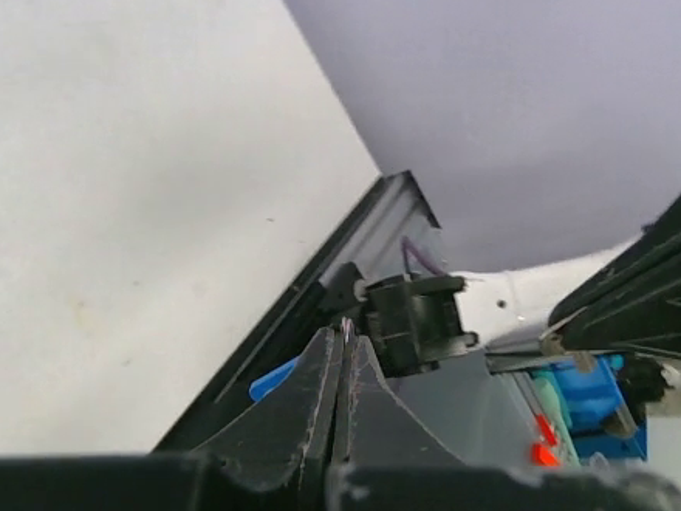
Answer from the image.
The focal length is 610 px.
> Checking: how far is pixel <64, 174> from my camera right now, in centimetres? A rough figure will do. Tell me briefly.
Measured from the camera, pixel <64, 174> is 42 cm away.
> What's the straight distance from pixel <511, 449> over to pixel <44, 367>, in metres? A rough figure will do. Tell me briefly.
From pixel <511, 449> to pixel <44, 367> it is 0.67 m.
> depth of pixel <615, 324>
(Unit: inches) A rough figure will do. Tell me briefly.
Seen from the camera, pixel <615, 324> lies at a depth of 8 in.
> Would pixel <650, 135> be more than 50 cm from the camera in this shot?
yes
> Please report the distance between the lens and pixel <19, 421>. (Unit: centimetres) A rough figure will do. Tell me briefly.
The distance between the lens and pixel <19, 421> is 36 cm.
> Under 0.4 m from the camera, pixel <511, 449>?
no
